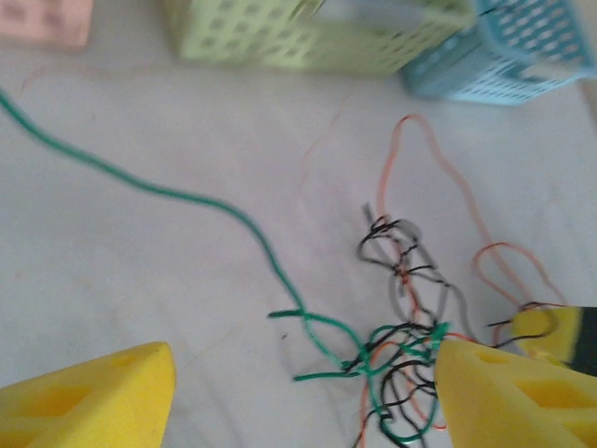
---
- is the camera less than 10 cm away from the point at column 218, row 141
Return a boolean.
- false
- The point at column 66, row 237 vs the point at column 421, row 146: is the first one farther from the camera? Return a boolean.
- false
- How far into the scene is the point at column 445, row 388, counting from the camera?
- 9.0 cm
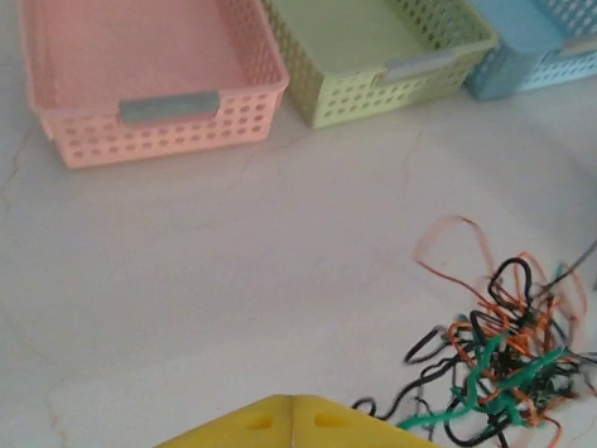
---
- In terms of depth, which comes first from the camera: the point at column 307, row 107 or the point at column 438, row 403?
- the point at column 438, row 403
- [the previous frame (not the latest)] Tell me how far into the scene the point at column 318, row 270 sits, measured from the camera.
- 23.7 cm
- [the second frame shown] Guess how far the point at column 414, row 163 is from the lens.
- 51.5 cm
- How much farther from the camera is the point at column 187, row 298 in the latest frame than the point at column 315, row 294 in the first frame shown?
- 16.8 cm
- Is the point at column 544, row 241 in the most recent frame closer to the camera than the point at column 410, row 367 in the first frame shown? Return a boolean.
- false
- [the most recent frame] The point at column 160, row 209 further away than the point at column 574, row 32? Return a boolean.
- false
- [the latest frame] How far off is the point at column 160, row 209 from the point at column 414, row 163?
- 25.8 cm
